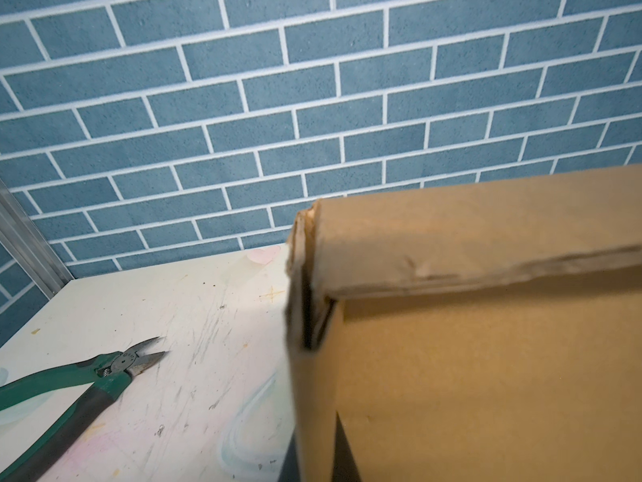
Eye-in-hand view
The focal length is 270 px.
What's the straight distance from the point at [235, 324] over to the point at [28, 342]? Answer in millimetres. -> Just about 246 mm.
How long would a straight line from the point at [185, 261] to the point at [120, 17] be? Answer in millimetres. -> My estimate is 280 mm.
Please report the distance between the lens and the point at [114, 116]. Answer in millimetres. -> Roughly 354 mm from the viewpoint.
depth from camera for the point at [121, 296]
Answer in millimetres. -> Roughly 357 mm.
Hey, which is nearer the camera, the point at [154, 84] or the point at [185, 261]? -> Should be the point at [154, 84].
